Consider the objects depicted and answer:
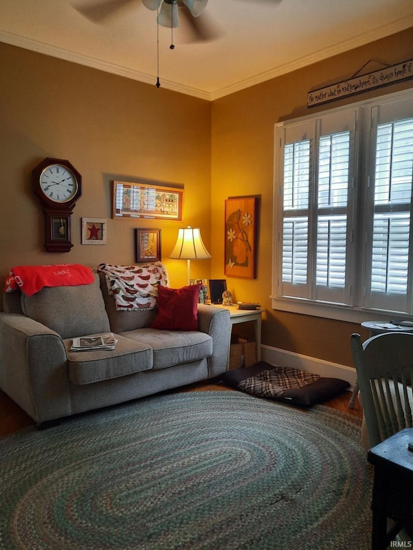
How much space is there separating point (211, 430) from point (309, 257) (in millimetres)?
1662

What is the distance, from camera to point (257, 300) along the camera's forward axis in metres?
4.07

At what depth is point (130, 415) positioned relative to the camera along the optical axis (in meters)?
2.82

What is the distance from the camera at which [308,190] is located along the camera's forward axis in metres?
3.49

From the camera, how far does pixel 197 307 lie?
3.51 metres

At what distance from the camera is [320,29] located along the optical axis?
9.95 feet

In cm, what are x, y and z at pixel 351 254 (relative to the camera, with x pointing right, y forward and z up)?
(112, 321, 16)

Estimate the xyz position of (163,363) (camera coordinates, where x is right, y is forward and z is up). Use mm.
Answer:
(-312, 3018, -648)

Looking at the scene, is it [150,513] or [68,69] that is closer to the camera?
[150,513]

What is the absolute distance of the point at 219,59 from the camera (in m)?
3.55

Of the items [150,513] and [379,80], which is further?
[379,80]

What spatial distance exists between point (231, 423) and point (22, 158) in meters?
2.55

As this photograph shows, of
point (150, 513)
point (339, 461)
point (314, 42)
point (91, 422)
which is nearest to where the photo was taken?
point (150, 513)

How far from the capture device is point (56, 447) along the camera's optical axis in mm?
2391

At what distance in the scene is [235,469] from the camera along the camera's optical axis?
7.13 feet

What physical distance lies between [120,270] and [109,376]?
1.18 meters

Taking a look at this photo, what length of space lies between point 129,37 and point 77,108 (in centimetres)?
75

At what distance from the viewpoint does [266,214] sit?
3.92 metres

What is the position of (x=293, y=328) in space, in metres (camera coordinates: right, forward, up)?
(0.79, 3.75, -0.48)

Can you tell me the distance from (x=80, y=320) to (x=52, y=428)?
0.85 m

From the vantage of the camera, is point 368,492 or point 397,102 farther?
point 397,102

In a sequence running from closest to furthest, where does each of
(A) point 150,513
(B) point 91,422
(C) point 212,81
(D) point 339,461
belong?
(A) point 150,513 < (D) point 339,461 < (B) point 91,422 < (C) point 212,81

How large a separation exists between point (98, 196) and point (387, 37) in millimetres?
2587
